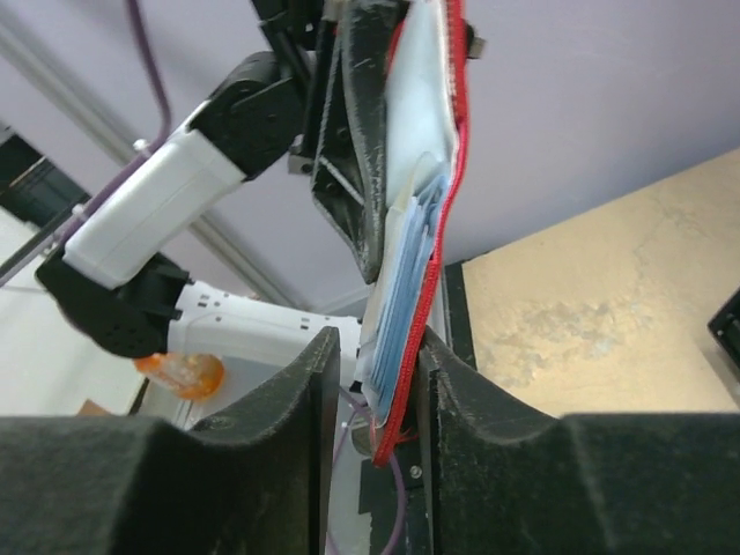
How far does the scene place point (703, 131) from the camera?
601 mm

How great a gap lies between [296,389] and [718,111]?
71.8 cm

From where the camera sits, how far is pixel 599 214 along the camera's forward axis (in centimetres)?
64.2

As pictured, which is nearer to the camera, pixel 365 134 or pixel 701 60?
pixel 365 134

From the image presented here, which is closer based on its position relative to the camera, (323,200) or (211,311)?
(323,200)

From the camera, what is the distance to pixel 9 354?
2.314 metres

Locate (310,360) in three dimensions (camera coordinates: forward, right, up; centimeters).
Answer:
(11.1, -1.6, -1.9)

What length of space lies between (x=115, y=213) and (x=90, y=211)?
3.2 cm

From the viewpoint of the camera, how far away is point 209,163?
32.7 centimetres

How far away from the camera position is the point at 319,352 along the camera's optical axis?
4.56 inches

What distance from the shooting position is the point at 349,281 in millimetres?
832

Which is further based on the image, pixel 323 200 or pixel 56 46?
pixel 56 46

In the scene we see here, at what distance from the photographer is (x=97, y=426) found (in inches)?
1.35

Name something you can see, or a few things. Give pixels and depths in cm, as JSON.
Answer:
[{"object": "credit cards", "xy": [407, 278], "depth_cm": 14.0}]

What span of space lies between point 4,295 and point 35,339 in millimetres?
277

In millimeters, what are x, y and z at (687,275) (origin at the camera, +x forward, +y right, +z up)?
(506, 349, 9)

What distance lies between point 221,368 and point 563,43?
30.77 inches

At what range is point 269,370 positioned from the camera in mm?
823
